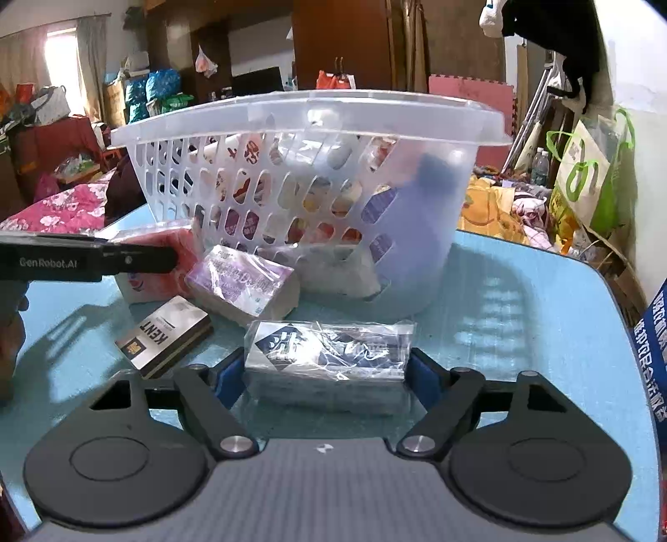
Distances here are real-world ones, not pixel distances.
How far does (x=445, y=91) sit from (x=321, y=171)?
2589 mm

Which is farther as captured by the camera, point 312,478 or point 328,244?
point 328,244

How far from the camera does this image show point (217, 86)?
2627mm

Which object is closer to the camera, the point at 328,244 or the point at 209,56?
the point at 328,244

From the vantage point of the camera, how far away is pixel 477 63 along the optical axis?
1.89m

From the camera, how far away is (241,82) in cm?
253.2

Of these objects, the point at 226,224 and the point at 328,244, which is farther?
the point at 226,224

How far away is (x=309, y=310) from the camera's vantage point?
203 millimetres

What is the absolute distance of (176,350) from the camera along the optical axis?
16.5cm

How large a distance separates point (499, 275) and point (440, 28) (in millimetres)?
2719

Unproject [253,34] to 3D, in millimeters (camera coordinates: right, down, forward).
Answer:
(-772, -2478, 2357)

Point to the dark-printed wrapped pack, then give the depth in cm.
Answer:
(329, 348), 11.7 cm

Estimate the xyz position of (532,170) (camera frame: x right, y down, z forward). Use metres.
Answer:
(0.974, -0.522, 1.201)

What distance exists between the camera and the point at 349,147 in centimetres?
12.9

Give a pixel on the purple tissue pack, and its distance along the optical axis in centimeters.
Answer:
[241, 283], 18.1 centimeters

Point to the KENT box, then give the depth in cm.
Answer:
(167, 335), 16.5 cm

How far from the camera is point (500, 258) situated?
9.46 inches

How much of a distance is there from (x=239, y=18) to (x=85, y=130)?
5.995 feet

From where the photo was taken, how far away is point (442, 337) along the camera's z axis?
0.18m

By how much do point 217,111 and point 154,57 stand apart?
3.79 meters
